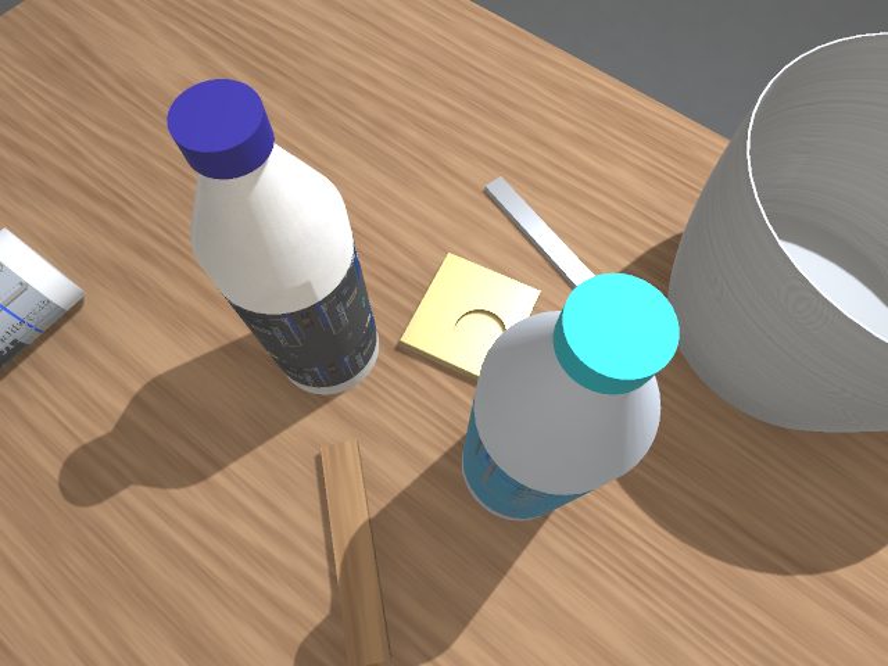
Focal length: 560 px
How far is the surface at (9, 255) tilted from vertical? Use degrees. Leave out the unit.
77
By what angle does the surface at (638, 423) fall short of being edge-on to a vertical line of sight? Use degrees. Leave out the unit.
26
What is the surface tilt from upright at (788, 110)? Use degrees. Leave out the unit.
3
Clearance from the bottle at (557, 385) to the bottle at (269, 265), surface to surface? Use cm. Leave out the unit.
7
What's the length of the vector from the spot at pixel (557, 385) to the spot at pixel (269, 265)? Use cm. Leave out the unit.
12
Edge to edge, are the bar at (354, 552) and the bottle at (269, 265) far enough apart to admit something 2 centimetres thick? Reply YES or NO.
YES
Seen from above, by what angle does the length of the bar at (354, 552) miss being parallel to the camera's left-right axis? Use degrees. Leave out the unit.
78
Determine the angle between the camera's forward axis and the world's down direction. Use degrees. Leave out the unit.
23
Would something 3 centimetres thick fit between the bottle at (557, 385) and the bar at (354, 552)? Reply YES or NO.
YES
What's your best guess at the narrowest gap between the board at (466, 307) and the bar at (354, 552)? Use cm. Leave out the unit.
7
